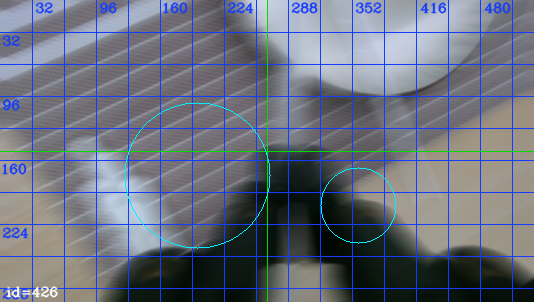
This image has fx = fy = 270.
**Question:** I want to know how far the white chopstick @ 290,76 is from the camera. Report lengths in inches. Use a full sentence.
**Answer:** In camera coordinates, the white chopstick @ 290,76 has a depth of 3.5 inches.

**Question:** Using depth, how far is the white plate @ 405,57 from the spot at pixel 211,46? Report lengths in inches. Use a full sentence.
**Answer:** From the white plate @ 405,57 to the spot at pixel 211,46 it is 4.9 inches.

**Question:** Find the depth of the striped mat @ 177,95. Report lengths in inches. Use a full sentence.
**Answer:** In this image, the depth of the striped mat @ 177,95 is roughly 6.6 inches.

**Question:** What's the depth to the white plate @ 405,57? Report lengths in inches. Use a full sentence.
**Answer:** The depth at the white plate @ 405,57 is 6.9 inches.

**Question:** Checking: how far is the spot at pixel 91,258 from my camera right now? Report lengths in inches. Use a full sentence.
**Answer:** In camera coordinates, the spot at pixel 91,258 has a depth of 6.6 inches.

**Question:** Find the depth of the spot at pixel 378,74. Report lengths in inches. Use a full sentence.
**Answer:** In this image, the depth of the spot at pixel 378,74 is roughly 5.7 inches.

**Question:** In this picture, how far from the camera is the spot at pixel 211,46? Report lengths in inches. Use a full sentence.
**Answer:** In this image, the depth of the spot at pixel 211,46 is roughly 6.7 inches.

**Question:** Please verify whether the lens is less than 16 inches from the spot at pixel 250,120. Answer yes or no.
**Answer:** Yes

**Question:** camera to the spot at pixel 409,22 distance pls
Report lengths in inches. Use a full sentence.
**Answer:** The range from the camera to the spot at pixel 409,22 is 6.9 inches.

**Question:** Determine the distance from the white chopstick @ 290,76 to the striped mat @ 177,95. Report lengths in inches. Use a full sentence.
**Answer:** A string stretched from the white chopstick @ 290,76 to the striped mat @ 177,95 would measure 4.0 inches.

